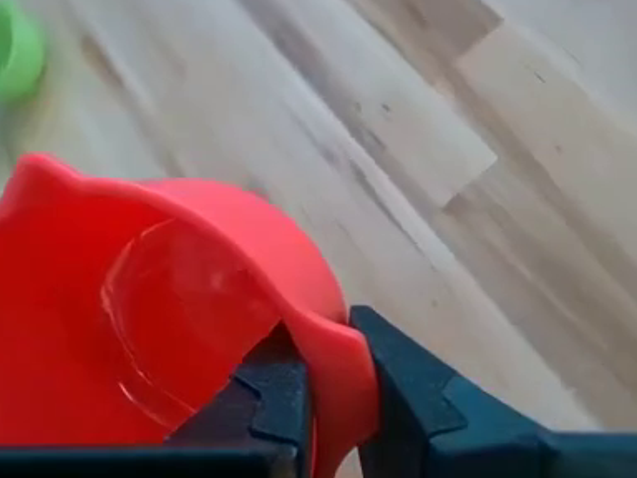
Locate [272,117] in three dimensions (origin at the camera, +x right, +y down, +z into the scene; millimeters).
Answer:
(-26, -69, 301)

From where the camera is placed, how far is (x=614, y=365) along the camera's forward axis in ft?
0.750

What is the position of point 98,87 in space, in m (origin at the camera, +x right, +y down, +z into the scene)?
(-0.150, -0.103, 0.354)

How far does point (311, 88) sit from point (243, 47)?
2.13 inches

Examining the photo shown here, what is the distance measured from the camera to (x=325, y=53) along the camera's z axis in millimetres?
292

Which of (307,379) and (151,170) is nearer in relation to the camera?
(307,379)

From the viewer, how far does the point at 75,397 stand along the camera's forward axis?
0.410 ft

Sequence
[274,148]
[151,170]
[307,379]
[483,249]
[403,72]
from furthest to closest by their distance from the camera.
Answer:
[151,170]
[274,148]
[403,72]
[483,249]
[307,379]

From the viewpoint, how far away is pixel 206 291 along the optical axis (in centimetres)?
13.1

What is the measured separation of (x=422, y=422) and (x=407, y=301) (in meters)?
0.202

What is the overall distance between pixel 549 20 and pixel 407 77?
0.067 metres

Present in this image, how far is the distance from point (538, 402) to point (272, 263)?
0.188 meters

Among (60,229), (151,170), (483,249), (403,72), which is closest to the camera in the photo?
(60,229)

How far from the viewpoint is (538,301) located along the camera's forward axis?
9.51 inches

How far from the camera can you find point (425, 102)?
269 mm

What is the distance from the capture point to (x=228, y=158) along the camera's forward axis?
30.9cm

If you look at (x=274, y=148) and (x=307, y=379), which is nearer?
(x=307, y=379)

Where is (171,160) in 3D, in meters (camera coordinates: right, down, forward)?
(-0.090, -0.048, 0.324)

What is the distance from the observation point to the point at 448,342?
0.254m

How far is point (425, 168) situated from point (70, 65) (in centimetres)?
26.4

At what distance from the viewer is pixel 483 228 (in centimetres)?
25.3

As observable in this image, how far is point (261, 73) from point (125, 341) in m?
0.211

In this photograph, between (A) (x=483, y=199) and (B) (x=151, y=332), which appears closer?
(B) (x=151, y=332)
